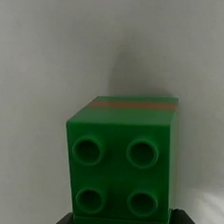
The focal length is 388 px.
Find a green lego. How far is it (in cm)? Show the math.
Position in the image: (121, 167)
Edges: (70, 154), (173, 160)
Size in pixels = sqrt((173 - 70)^2 + (160 - 154)^2) = 103 px
Physical size: about 3.0 cm
Distance = focal length * physical size / size in pixels = 388 * 3.0 / 103 = 11.3 cm
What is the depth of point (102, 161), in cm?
11.6
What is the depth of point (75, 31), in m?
0.15
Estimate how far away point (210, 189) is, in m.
0.16
